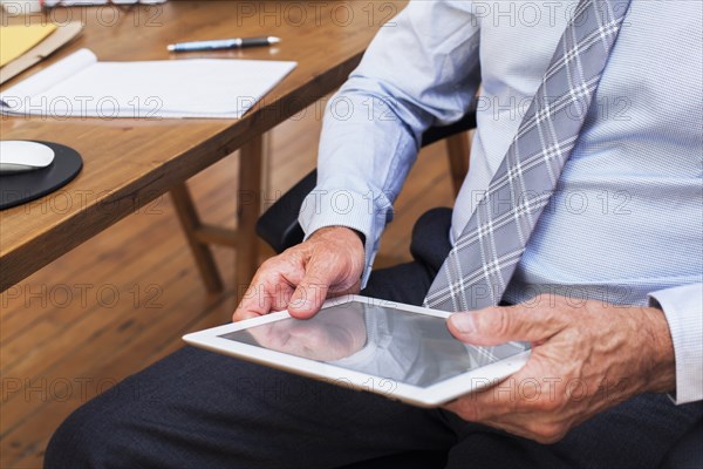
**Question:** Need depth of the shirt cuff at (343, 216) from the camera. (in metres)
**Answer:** about 1.216 metres

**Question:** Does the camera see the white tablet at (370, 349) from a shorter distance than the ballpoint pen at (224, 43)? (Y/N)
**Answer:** Y

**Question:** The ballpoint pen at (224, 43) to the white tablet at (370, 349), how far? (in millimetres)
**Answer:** about 594 millimetres

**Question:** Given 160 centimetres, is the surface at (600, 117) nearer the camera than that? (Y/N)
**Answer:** Y

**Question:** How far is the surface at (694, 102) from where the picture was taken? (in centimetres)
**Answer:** about 109.4 centimetres

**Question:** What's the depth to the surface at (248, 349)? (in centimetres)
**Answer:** about 97.3 centimetres

